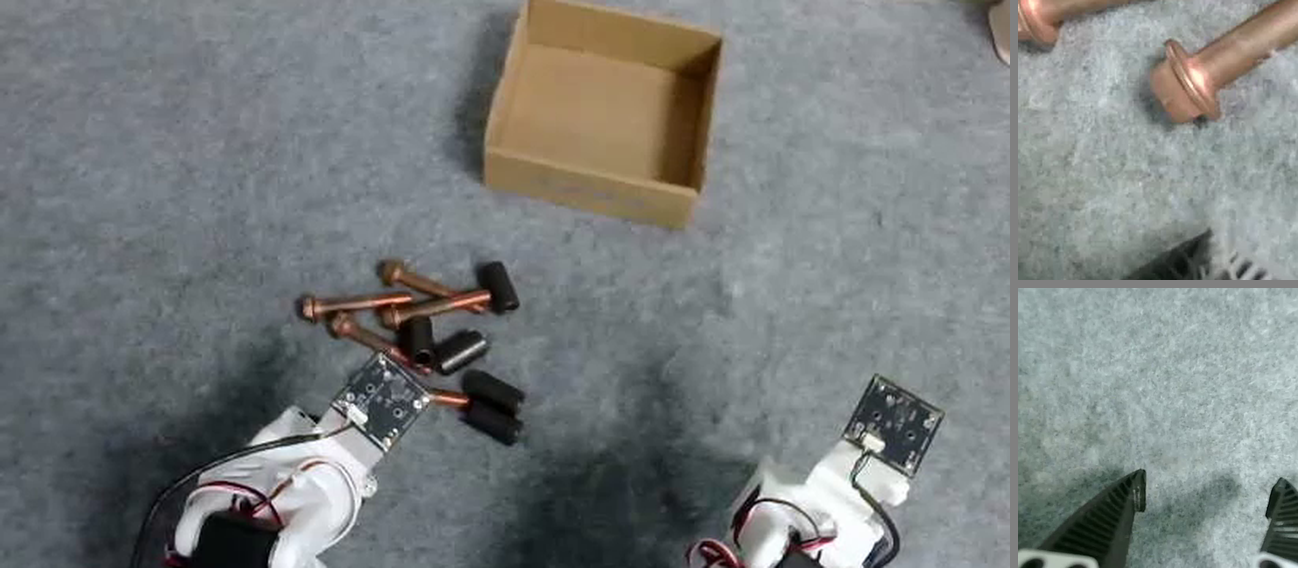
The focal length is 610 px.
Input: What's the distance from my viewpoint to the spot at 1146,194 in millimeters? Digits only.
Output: 140
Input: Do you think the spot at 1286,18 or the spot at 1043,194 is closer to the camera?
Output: spot at 1286,18
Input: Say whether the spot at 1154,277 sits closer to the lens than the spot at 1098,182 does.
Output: Yes.
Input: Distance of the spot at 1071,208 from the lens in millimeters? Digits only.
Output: 147
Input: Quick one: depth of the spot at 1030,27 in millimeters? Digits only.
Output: 146
